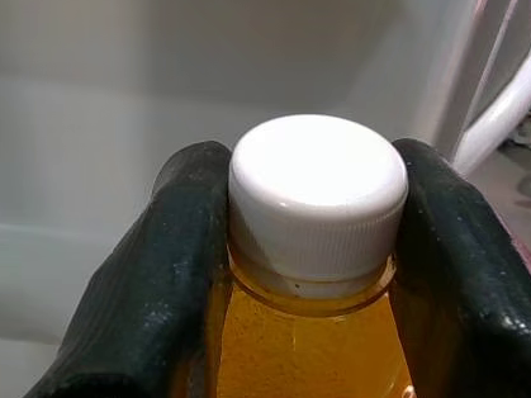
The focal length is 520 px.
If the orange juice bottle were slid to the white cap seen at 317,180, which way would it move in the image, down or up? up
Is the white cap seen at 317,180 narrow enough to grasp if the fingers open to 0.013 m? No
